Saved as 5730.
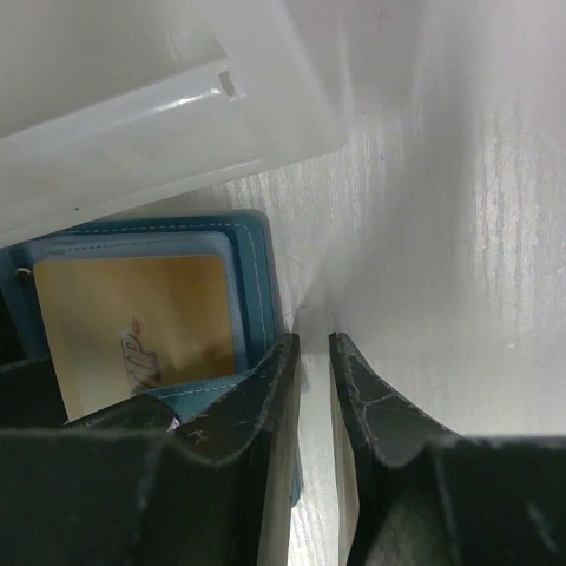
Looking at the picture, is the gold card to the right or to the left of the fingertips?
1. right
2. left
2
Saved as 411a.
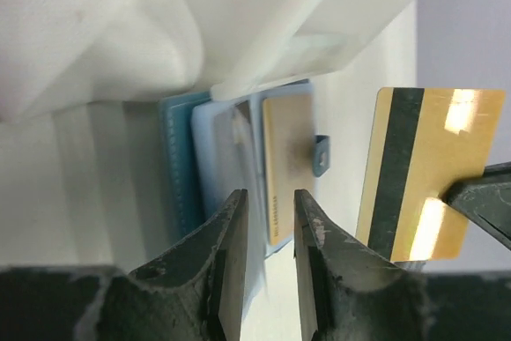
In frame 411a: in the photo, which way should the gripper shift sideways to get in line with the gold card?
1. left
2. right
2
